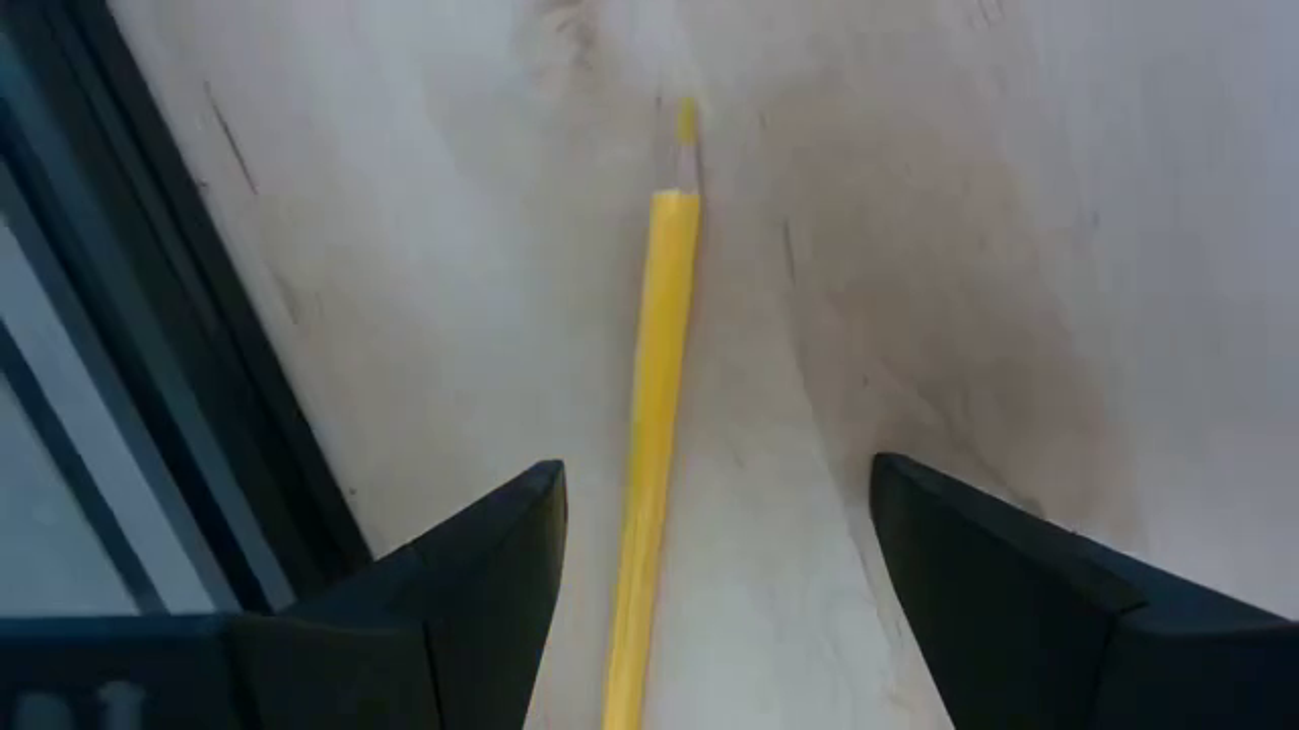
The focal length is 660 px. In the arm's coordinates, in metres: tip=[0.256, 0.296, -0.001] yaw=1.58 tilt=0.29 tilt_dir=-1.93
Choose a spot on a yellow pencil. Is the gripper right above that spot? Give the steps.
Yellow pencil: pixel (674, 215)
Spot straight below the gripper: (720, 479)
Gap right in the picture ≈ -0.007 m
Gap up in the picture ≈ 0.044 m
Picture right, in the arm's axes = (cos(yaw), sin(yaw)) = (cos(1.58), sin(1.58)) = (-0.009, 1.000)
Picture up, in the arm's axes = (-sin(yaw), cos(yaw)) = (-1.000, -0.009)
Move = gap right × picture right + gap up × picture up = -0.007 × (-0.009, 1.000) + 0.044 × (-1.000, -0.009) = (-0.044, -0.007) m
New position = tip + move = (0.256, 0.296) + (-0.044, -0.007) = (0.212, 0.289) m
Length of the move = √((-0.044)² + (-0.007)²) = 0.045 m
Lined up (within 0.02 m)? 0.045 ≥ 0.02, so no
